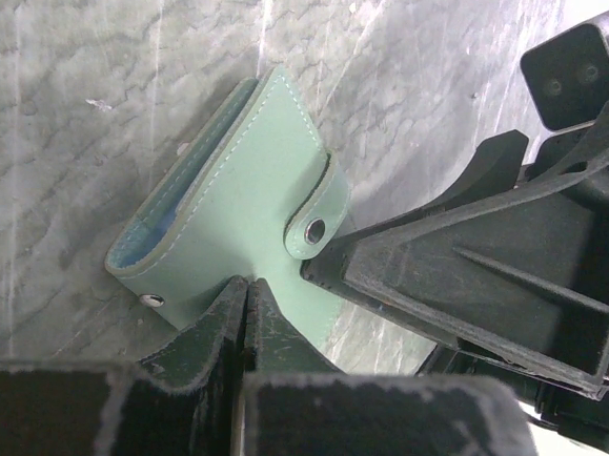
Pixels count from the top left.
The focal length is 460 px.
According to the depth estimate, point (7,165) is 9.3 cm from the camera.
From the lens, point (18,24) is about 8.9 cm away.
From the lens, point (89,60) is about 10.3 cm away.
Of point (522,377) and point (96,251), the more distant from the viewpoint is point (522,377).
